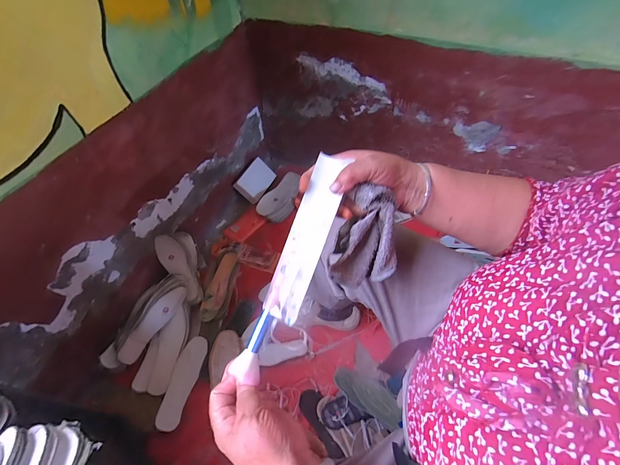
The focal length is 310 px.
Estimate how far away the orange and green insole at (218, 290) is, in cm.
91.8
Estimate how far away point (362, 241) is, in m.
0.342
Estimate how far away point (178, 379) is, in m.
0.747
